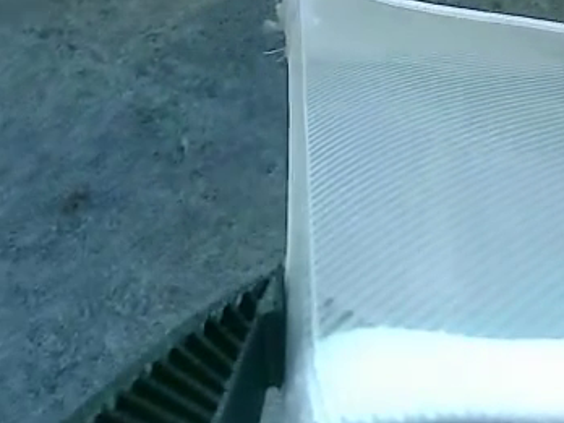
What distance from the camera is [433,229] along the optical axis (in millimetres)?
193

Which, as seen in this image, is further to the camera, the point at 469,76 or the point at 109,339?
the point at 109,339

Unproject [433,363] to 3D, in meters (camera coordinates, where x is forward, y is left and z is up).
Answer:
(0.099, -0.020, -0.021)

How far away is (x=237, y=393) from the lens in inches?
3.98

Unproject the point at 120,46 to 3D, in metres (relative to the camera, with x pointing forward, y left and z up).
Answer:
(0.345, 0.076, 0.078)

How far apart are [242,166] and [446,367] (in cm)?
22.5

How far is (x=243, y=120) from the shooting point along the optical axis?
324mm

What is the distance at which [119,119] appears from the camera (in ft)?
1.09

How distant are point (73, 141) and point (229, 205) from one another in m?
0.08

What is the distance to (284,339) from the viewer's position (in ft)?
0.40

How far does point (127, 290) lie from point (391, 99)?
13.8 centimetres

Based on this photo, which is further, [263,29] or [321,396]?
[263,29]

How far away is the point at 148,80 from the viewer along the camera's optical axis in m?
0.34

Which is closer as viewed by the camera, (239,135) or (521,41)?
(521,41)

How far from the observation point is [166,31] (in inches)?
13.60

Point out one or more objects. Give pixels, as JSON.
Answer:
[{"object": "white mesh pouch", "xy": [503, 182]}]

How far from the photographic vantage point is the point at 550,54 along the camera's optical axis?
26.7cm

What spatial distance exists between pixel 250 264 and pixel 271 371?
0.18 metres
